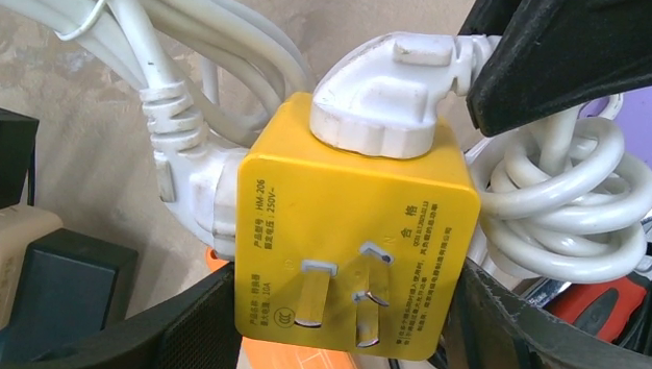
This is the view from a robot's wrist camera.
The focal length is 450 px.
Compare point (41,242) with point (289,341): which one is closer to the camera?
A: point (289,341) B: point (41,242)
A
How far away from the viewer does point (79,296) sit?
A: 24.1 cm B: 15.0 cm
A
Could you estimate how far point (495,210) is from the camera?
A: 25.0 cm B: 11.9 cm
B
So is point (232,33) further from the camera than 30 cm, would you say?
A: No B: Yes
A
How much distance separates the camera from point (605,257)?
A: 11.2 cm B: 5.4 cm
A
